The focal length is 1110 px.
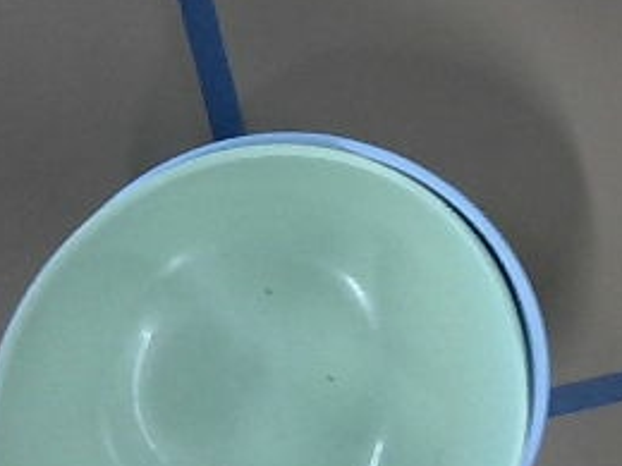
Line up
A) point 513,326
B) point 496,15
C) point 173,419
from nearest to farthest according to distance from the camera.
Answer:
1. point 513,326
2. point 496,15
3. point 173,419

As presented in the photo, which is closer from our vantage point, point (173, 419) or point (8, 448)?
point (8, 448)

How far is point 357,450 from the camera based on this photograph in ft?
1.13

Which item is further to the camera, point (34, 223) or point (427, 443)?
point (34, 223)

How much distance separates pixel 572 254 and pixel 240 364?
0.353 ft

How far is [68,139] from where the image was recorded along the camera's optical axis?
0.35 m

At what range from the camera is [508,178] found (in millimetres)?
338

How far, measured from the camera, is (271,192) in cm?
31.2

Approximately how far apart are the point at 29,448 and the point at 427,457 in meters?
0.11

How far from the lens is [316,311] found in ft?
1.13

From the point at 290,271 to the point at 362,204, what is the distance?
40 millimetres

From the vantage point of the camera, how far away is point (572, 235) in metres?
0.34

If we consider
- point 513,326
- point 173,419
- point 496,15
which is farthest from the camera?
point 173,419

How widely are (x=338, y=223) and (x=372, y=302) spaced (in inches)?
1.19

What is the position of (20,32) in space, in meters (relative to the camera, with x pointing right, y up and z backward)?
(-0.086, 0.060, -0.338)

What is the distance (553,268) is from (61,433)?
5.92 inches

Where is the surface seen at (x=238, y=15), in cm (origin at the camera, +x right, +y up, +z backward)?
(-2.2, 6.5, -33.1)

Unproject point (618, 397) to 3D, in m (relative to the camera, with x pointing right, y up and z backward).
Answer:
(0.098, -0.053, -0.354)

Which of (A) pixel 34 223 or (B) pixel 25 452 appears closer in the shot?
(B) pixel 25 452

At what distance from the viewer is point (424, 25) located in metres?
0.33

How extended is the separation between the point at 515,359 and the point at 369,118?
0.09 meters

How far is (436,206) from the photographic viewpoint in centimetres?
28.8

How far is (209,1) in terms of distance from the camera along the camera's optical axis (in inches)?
13.03
